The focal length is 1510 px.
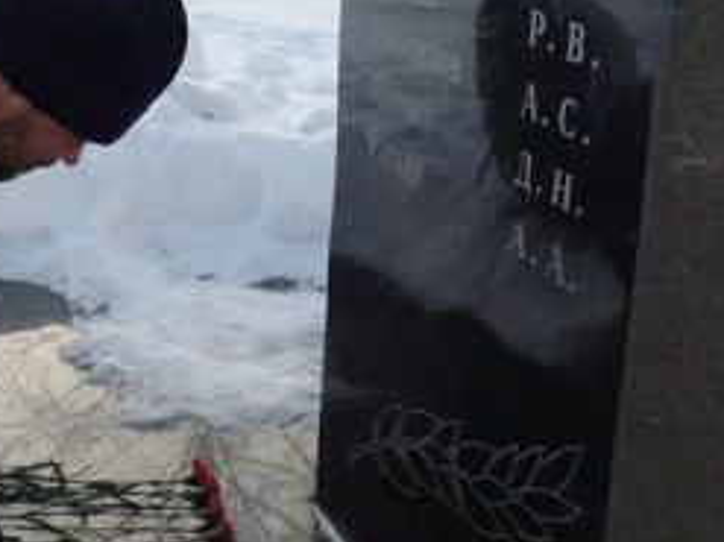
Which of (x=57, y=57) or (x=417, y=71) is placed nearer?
(x=57, y=57)

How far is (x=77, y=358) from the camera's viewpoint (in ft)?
14.2

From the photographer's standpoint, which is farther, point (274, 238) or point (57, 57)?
point (274, 238)

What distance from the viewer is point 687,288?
219cm

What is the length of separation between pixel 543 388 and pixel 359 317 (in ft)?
2.86

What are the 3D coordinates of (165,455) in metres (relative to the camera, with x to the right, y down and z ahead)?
(-0.49, 0.47, 3.78)

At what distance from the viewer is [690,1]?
2041 millimetres

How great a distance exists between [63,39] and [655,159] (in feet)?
2.68

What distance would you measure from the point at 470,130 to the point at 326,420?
101cm

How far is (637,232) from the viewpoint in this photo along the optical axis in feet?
7.11

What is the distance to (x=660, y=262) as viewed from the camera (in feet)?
7.12

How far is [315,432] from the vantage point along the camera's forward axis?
4001 millimetres

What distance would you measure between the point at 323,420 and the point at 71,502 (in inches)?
24.5

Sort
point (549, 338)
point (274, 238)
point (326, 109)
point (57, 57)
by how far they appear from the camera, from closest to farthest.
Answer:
point (57, 57)
point (549, 338)
point (274, 238)
point (326, 109)

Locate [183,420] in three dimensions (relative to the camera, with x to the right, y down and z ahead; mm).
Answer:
(-474, 398, 3987)

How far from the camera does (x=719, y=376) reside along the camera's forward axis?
2.26 m

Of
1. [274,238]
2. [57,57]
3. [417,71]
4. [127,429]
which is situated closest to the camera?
[57,57]

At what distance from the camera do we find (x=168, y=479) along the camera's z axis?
3.64 metres

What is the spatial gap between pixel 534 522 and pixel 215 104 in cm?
374

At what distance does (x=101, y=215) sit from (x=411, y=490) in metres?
2.61

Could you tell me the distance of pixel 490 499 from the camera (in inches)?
106

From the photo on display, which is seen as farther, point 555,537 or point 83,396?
point 83,396

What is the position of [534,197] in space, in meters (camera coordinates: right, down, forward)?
(0.27, -0.12, 2.47)
